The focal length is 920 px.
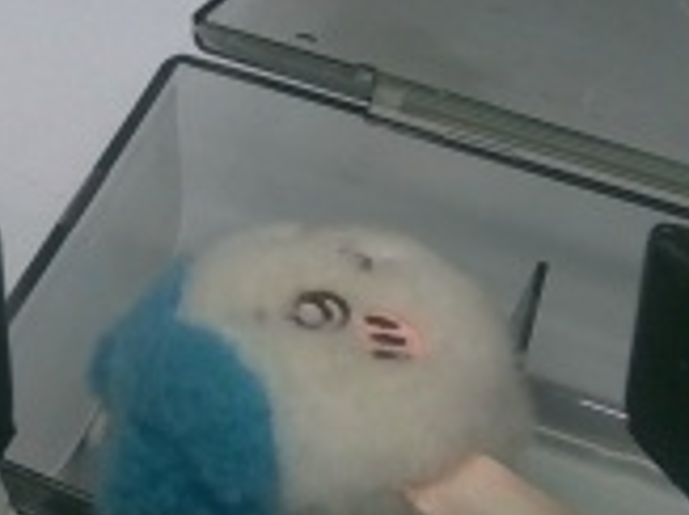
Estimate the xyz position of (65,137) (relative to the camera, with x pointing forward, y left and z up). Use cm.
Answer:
(17.8, 5.6, 2.4)

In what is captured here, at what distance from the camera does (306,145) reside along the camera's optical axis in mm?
137

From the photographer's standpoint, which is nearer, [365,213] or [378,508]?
[378,508]

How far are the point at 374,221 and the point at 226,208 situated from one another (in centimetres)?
2.5

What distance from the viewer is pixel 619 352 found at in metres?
0.151

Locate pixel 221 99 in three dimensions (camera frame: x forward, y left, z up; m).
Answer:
(0.134, 0.018, 0.024)

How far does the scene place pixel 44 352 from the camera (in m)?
0.114

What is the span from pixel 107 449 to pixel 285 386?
2.3 cm

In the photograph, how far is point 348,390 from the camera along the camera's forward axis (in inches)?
4.02

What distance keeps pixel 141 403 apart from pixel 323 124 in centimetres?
5.0

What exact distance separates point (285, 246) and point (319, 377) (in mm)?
25

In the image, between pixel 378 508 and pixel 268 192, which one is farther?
pixel 268 192

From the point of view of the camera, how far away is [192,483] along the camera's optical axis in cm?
10.0

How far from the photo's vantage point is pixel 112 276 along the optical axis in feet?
0.426

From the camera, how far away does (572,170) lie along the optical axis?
0.130 meters

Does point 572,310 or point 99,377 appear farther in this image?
point 572,310

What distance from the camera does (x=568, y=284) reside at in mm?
144

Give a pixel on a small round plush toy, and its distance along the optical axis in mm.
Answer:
[323, 394], 102 mm
